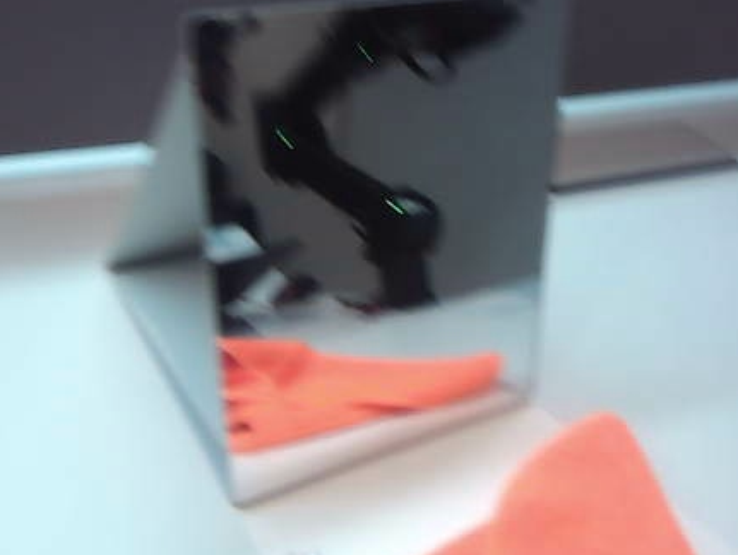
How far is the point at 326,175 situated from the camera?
345 millimetres

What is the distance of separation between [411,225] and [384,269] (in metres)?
0.025

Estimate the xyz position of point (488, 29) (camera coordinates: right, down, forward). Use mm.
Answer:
(53, -111, 364)

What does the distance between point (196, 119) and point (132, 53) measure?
31.1 cm

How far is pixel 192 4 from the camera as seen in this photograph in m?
0.580

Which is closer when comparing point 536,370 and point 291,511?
point 291,511

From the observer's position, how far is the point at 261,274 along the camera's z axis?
0.345 m

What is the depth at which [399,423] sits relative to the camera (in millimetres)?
423

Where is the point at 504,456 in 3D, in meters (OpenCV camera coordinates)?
(0.075, 0.100, 0.434)

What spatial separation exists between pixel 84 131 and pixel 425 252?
34.1cm

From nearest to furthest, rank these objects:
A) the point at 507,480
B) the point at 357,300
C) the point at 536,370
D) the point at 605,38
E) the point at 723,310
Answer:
the point at 357,300
the point at 507,480
the point at 536,370
the point at 723,310
the point at 605,38

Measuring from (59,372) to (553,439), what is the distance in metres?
0.282

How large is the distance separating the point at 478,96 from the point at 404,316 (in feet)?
0.364

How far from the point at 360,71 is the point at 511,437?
226 mm

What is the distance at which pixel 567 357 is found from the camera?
1.685ft

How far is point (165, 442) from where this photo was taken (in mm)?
405

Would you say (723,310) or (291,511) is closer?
(291,511)

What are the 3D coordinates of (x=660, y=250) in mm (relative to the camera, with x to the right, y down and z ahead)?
(228, -20, 636)

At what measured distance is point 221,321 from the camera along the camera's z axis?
34.3cm

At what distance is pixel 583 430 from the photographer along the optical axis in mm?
432

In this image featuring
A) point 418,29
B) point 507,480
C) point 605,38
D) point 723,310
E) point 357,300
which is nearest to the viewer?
point 418,29

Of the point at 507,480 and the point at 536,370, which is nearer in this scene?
the point at 507,480

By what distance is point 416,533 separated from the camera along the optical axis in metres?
0.382
